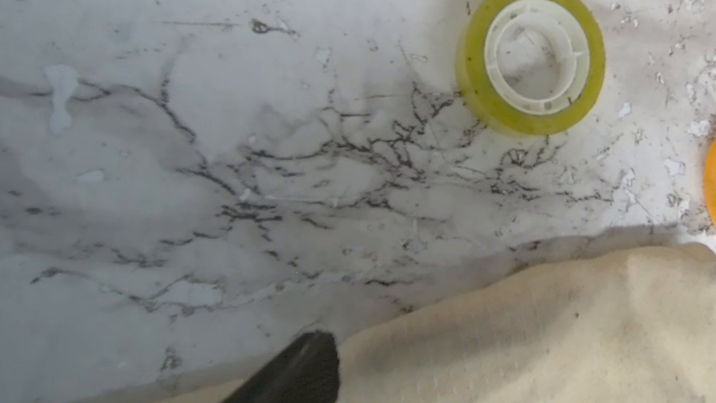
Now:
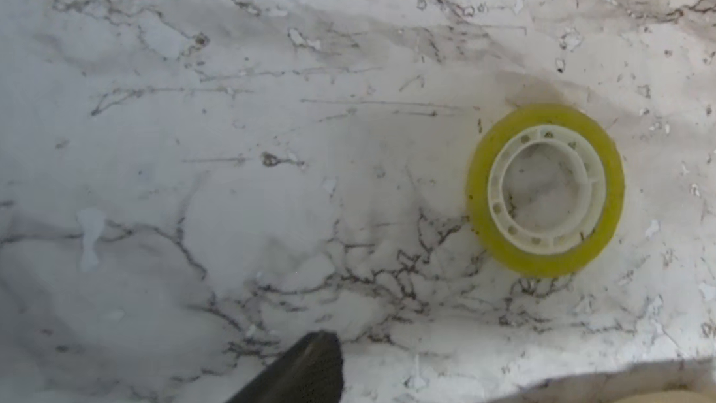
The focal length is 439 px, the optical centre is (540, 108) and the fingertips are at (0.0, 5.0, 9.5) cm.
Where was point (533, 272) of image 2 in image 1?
[527, 134]
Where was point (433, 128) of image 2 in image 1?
[423, 7]
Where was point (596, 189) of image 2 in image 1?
[580, 61]
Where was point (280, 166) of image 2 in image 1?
[271, 34]
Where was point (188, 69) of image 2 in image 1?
out of view
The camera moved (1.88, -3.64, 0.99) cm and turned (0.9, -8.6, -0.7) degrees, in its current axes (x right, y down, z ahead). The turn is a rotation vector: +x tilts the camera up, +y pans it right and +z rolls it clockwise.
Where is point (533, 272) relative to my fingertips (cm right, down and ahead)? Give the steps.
In image 1: (527, 134)
Lens distortion: small
Corrected for the turn = (527, 134) rotated by (-0.9, 8.6, 0.7) degrees = (593, 141)
Disparity in y = 141 − 272 = -131 px
Pixels from centre = 141 − 108 = 33 px
Depth = (focal length × move down − pixels from centre × move ahead) / disparity = (439 × (-3.64) − 33 × 0.99) / (-131) = (-1597.96 − 32.67) / (-131) = -1630.63 / (-131) = 12.4 cm
Right of the camera ≈ -0.2 cm
Down from the camera ≈ 4.3 cm
Offset = (right, down, depth) − fingertips = (-0.2, 4.3, 12.4) − (0.0, 5.0, 9.5) = (-0.2, -0.7, 2.9) cm
Between the fingers? no
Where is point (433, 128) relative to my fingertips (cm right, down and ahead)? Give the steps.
In image 1: (423, 7)
Lens distortion: small
Corrected for the turn = (423, 7) rotated by (-0.9, 8.6, 0.7) degrees = (493, 16)
Disparity in y = 16 − 128 = -112 px
Pixels from centre = 16 − 108 = -92 px
Depth = (focal length × move down − pixels from centre × move ahead) / disparity = (439 × (-3.64) − (-92) × 0.99) / (-112) = (-1597.96 − (-91.08)) / (-112) = -1506.88 / (-112) = 13.5 cm
Right of the camera = (x − centre x) × depth / focal length = (433 − 540) × 13.5 / 439 = -3.3 cm
Down from the camera = (y − centre y) × depth / focal length = (128 − 108) × 13.5 / 439 = 0.6 cm
Offset = (right, down, depth) − fingertips = (-3.3, 0.6, 13.5) − (0.0, 5.0, 9.5) = (-3.3, -4.4, 4.0) cm
Between the fingers? no
